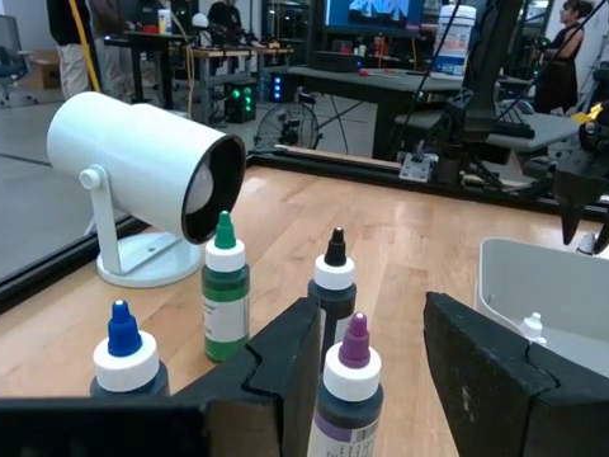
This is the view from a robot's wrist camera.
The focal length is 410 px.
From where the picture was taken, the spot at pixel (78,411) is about 0.04 meters away.
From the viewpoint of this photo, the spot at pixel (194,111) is 3.31 meters away.
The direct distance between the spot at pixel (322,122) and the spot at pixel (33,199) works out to 1.82 meters.
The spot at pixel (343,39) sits 1.54 meters from the camera.
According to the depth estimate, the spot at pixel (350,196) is 0.68 meters from the camera.
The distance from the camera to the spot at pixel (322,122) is 2.87 meters.
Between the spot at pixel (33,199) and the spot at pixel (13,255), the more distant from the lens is the spot at pixel (33,199).
